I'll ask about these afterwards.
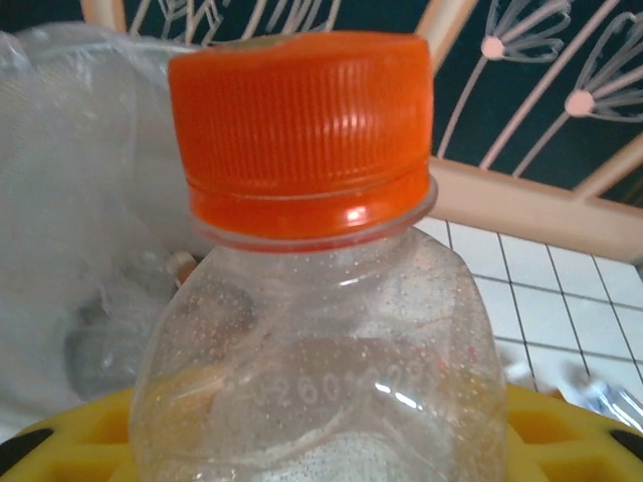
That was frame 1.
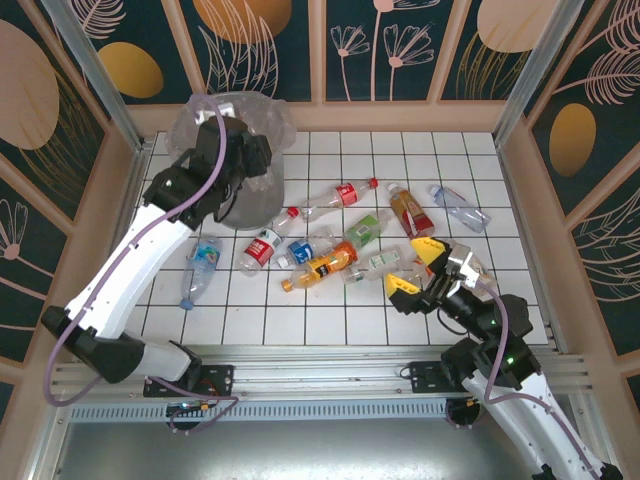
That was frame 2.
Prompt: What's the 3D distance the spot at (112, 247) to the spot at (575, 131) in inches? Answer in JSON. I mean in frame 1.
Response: {"value_in": 22.8}

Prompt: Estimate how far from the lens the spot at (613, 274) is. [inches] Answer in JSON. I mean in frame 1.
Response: {"value_in": 28.1}

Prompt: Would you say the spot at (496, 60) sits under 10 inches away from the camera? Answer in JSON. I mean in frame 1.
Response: {"value": false}

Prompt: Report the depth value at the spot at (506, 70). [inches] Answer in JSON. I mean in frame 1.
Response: {"value_in": 18.1}

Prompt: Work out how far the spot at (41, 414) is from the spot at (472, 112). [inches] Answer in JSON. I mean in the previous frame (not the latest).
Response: {"value_in": 23.0}

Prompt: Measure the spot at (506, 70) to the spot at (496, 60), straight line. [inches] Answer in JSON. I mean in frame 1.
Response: {"value_in": 0.8}

